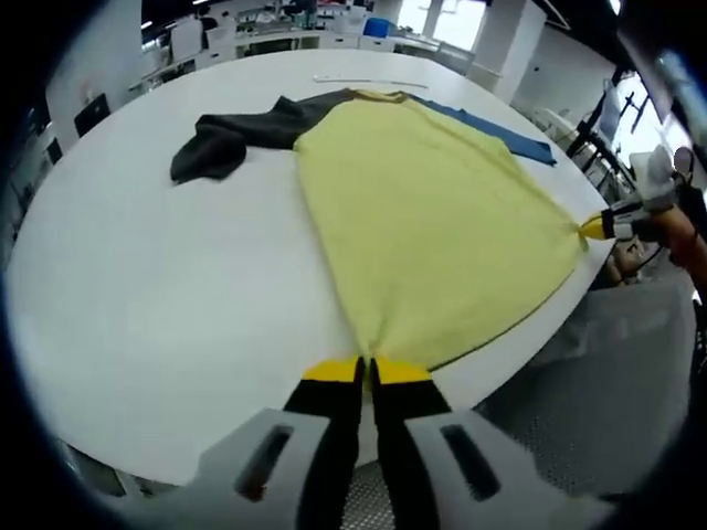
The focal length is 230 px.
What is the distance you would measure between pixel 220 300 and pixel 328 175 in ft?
0.496

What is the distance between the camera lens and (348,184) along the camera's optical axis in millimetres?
212

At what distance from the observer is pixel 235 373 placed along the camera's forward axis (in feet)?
0.389

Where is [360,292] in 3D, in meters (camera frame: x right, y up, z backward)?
(-0.002, -0.022, -0.158)

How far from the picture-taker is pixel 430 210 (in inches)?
8.15

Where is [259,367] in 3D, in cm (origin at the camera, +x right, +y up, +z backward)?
(-6.5, -6.7, -12.4)

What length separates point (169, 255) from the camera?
0.491 ft

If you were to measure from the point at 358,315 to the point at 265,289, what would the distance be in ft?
0.218

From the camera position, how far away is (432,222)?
0.197 meters

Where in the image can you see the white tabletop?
[166,320]

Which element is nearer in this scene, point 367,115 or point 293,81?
point 367,115

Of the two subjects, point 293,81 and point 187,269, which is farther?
point 293,81

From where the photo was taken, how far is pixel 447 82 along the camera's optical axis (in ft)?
1.925

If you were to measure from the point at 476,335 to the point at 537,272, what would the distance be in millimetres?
112

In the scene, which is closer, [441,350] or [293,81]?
[441,350]

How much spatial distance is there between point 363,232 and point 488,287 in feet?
0.366

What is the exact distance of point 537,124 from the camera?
1.972m

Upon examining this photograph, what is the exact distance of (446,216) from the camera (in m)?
0.204
